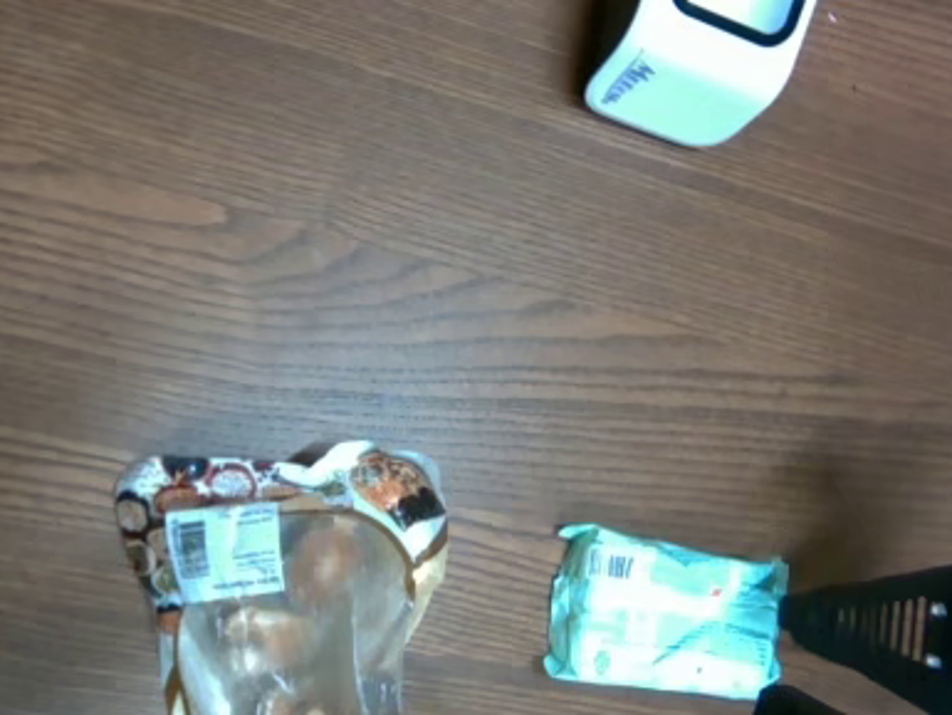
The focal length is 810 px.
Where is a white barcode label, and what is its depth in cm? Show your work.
Pixel: (223, 540)
Edges: (171, 558), (277, 548)
Size in the image = sqrt((277 - 171)^2 + (558 - 548)^2) = 106 px
Actual size ≈ 4.6 cm
Distance = focal length * actual size / size in the image = 810 * 4.6 / 106 = 35.2 cm
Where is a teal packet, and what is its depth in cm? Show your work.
Pixel: (663, 609)
Edges: (658, 690), (675, 545)
Size in the image = sqrt((675 - 658)^2 + (690 - 545)^2) = 146 px
Actual size ≈ 7.2 cm
Distance = focal length * actual size / size in the image = 810 * 7.2 / 146 = 39.9 cm
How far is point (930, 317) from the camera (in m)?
0.487
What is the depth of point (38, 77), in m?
0.365
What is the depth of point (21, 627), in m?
0.346
